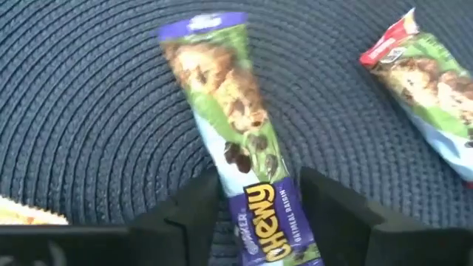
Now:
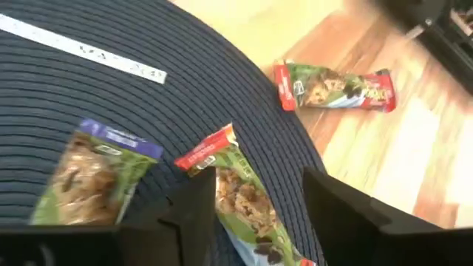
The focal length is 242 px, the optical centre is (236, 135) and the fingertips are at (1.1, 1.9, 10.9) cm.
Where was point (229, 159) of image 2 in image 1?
[423, 47]
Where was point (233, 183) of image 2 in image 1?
[433, 72]
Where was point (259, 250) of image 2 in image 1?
[471, 142]
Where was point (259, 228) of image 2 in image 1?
[471, 119]
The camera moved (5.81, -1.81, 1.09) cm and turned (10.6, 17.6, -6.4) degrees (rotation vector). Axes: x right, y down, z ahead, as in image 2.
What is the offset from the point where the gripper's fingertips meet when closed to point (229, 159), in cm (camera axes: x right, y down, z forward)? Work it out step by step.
Match in image 1: (423, 47)
Lens distortion: small
With the camera's turn undone = (423, 47) rotated by (-10.6, -17.6, 6.4) degrees = (325, 118)
Shift in x = 325 − 229 = 96 px
Pixels from centre = 325 − 236 = 89 px
Depth = (focal length × move right − pixels from centre × move ahead) / shift = (242 × 5.81 − 89 × 1.09) / 96 = (1406.02 − 97.01) / 96 = 1309.01 / 96 = 13.6 cm
Right of the camera = (x − centre x) × depth / focal length = (229 − 236) × 13.6 / 242 = -0.4 cm
Down from the camera = (y − centre y) × depth / focal length = (159 − 135) × 13.6 / 242 = 1.3 cm
Offset = (right, down, depth) − fingertips = (-0.4, 1.3, 13.6) − (1.1, 1.9, 10.9) = (-1.5, -0.6, 2.7) cm
Would the fingertips close on that exact spot? no
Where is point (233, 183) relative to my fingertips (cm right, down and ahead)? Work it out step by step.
Match in image 1: (433, 72)
Lens distortion: small
With the camera's turn undone = (433, 72) rotated by (-10.6, -17.6, 6.4) degrees = (331, 139)
Shift in x = 331 − 233 = 98 px
Pixels from centre = 331 − 236 = 95 px
Depth = (focal length × move right − pixels from centre × move ahead) / shift = (242 × 5.81 − 95 × 1.09) / 98 = (1406.02 − 103.55) / 98 = 1302.47 / 98 = 13.3 cm
Right of the camera = (x − centre x) × depth / focal length = (233 − 236) × 13.3 / 242 = -0.2 cm
Down from the camera = (y − centre y) × depth / focal length = (183 − 135) × 13.3 / 242 = 2.6 cm
Offset = (right, down, depth) − fingertips = (-0.2, 2.6, 13.3) − (1.1, 1.9, 10.9) = (-1.3, 0.7, 2.4) cm
Would the fingertips close on that exact spot? no
